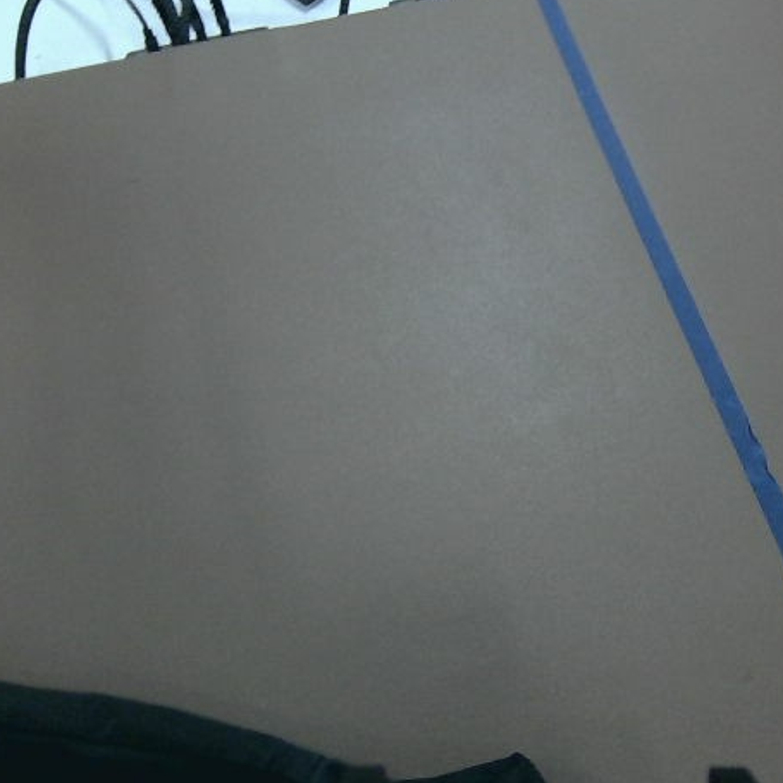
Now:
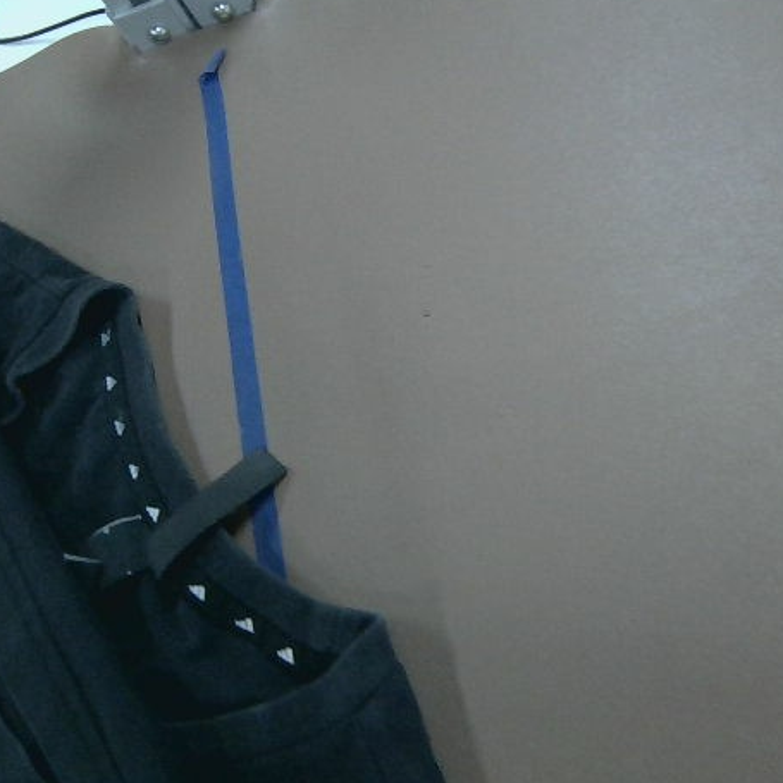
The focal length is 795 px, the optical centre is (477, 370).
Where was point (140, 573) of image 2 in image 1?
out of view
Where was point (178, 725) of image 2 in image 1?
out of view
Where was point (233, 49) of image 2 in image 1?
out of view
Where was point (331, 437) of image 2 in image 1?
out of view
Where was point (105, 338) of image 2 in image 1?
out of view
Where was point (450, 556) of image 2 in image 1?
out of view
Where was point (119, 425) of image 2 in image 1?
out of view
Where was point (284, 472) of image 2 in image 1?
out of view
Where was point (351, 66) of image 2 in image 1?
out of view
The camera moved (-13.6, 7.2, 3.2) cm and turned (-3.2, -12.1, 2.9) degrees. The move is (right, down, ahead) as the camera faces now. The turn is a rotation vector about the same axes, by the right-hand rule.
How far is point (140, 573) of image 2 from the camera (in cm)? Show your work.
Match in image 1: out of view, so can't triangulate
Depth by eye: about 28.2 cm
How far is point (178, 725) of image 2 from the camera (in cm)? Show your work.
Match in image 1: out of view, so can't triangulate
Depth by eye: about 25.6 cm
